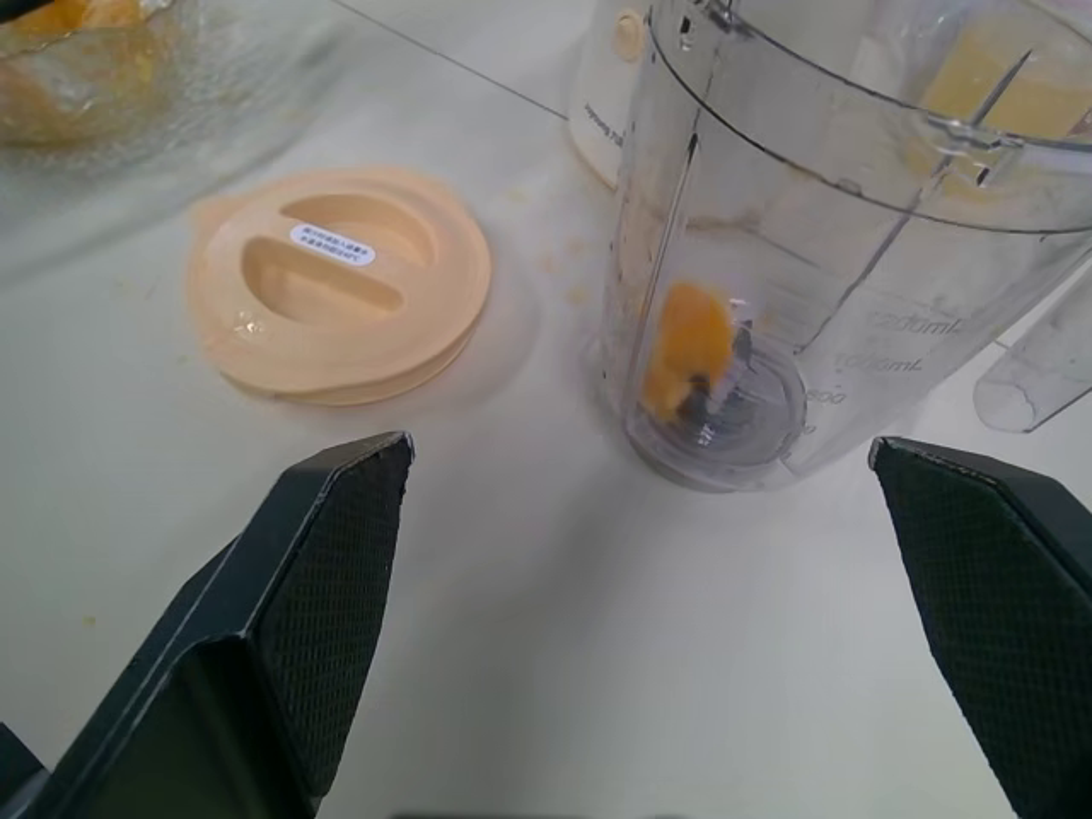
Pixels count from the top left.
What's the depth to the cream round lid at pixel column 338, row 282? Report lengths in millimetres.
Close to 286 millimetres.
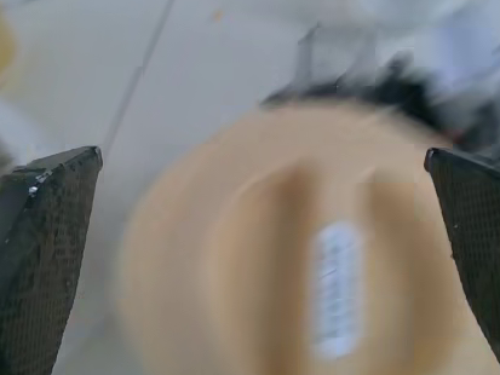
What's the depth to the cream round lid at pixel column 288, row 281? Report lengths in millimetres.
Close to 150 millimetres.
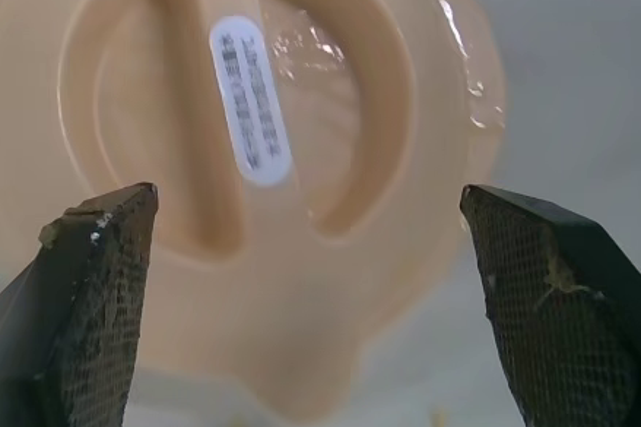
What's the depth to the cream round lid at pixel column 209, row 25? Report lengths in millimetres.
Close to 133 millimetres.
